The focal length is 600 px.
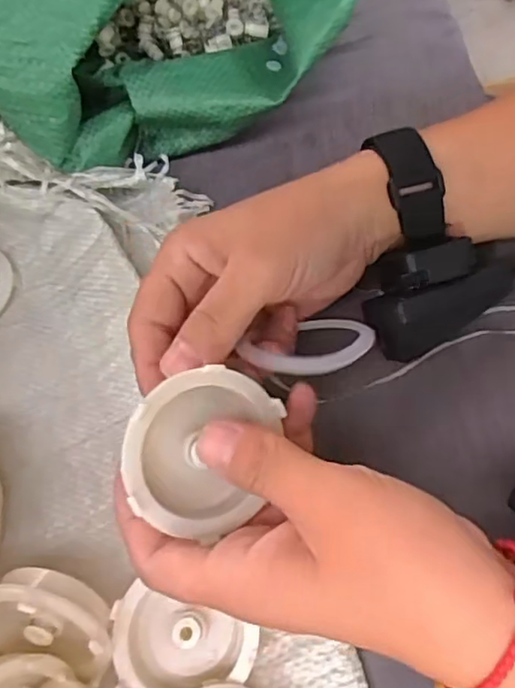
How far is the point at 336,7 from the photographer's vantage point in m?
0.32

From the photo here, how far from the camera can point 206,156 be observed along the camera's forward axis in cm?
36.4

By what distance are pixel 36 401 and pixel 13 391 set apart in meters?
0.01

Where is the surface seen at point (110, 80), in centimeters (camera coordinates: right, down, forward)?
(-7.8, -14.5, 32.4)

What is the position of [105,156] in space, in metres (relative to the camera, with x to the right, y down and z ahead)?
(-0.080, -0.104, 0.325)

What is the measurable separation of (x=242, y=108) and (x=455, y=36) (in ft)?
0.54

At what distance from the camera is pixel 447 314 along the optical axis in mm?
264

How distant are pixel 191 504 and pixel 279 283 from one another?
0.287 feet

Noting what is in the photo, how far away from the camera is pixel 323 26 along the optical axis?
12.66 inches

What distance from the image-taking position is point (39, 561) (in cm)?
29.4

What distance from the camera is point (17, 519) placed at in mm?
304

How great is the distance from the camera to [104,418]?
307 mm

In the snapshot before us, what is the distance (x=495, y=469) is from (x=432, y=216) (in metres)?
0.12

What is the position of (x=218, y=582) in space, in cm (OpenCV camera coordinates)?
(-1.0, 7.2, 19.1)

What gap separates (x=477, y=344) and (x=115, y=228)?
201mm

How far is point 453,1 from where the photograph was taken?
1.28 meters

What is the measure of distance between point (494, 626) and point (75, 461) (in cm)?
20.9

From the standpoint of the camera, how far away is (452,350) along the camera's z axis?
29.1 centimetres
